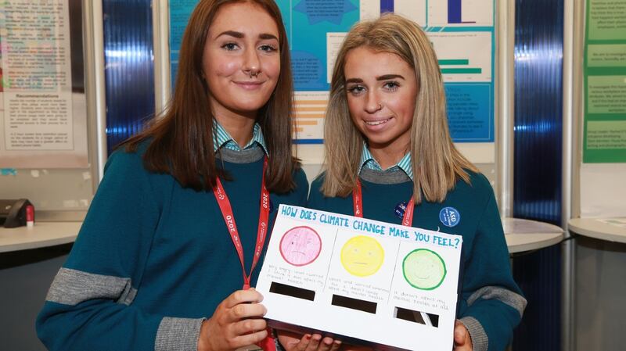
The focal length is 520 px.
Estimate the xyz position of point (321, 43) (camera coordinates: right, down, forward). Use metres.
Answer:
(0.05, -0.87, 3.38)

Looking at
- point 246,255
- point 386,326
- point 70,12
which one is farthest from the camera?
point 70,12

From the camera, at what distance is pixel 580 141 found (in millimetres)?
3430

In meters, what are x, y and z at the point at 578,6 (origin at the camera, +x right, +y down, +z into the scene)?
(1.72, -1.10, 3.35)

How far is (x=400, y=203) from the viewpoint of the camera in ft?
5.24

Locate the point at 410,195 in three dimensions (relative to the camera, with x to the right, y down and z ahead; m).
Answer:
(0.30, 0.06, 1.61)

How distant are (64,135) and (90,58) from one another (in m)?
0.54

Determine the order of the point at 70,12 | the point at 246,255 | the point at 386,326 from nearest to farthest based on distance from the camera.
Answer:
1. the point at 386,326
2. the point at 246,255
3. the point at 70,12

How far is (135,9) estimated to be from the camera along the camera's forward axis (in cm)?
336

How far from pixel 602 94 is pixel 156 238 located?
3.12 meters

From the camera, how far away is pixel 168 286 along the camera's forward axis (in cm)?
142

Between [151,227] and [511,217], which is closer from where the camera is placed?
[151,227]

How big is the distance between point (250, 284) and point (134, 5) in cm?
252

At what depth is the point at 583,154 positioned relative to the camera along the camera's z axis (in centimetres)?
344

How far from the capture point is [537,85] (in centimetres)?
340

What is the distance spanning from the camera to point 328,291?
1.28 metres

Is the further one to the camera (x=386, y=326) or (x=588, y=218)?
(x=588, y=218)

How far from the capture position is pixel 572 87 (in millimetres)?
3395

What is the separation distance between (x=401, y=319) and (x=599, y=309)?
2.53 m

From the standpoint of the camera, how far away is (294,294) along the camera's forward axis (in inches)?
50.4

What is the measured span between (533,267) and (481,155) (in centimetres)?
85

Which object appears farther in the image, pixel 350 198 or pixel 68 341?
pixel 350 198

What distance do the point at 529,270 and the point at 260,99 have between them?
267 centimetres
